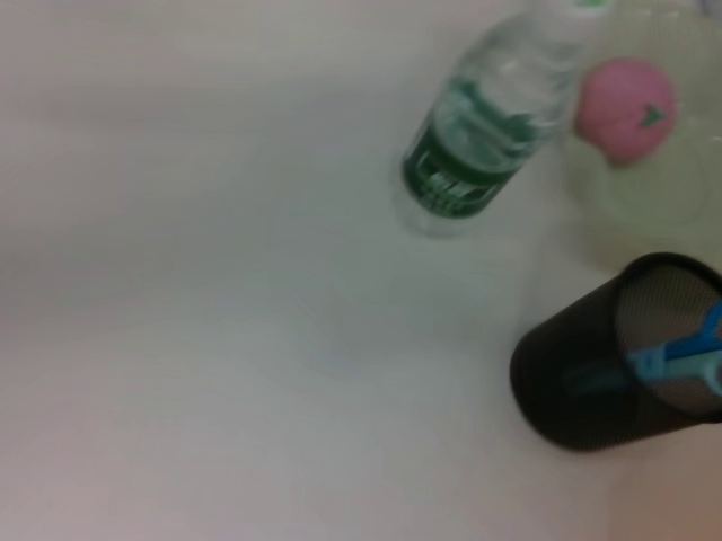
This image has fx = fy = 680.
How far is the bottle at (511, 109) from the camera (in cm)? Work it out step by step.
True size: about 6.0 cm
Opposite edges: (451, 72), (552, 134)
Size in the image = sqrt((552 - 451)^2 + (134 - 72)^2) = 119 px
Depth = focal length * true size / size in the image = 680 * 6.0 / 119 = 34.3 cm
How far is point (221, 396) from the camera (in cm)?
35.0
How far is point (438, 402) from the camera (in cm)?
38.0
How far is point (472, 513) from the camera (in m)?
0.360
